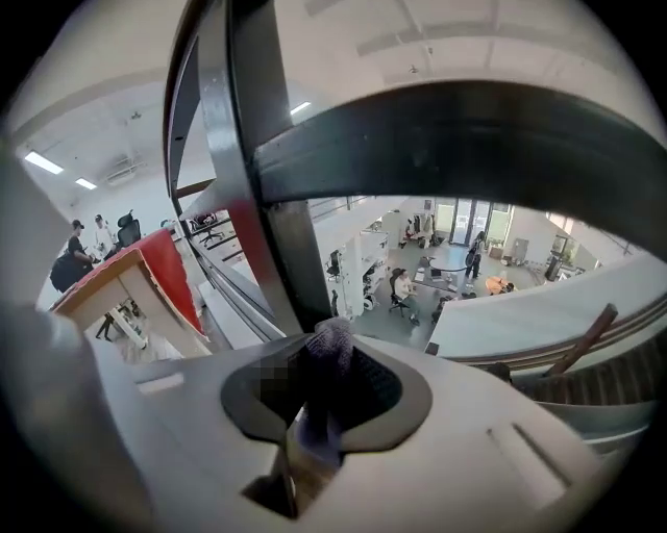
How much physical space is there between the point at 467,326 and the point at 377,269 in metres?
3.120

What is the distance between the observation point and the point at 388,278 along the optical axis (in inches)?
197.41

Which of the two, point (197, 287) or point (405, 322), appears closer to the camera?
point (197, 287)

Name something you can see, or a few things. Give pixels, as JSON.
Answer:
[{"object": "grey-purple cloth", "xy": [331, 358]}]

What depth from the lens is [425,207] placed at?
230.57 inches

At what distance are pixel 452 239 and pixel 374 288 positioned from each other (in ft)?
15.056

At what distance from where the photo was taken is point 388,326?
358.1 centimetres

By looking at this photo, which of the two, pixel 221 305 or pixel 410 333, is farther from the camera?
pixel 410 333

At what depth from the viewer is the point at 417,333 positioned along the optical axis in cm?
324.9

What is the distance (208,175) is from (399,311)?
7901 mm

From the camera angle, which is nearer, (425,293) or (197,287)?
(197,287)

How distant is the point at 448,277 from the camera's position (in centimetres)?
350.8

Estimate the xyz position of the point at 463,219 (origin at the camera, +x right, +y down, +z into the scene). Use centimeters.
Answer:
(538.3, -178.3, 532.8)

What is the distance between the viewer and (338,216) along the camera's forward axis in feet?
8.640

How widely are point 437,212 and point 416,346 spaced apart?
217.25 inches

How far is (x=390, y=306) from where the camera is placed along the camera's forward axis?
4062mm

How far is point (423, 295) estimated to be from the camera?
399.3 cm

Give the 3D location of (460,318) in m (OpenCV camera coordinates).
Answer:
(1.434, 0.633, 1.445)
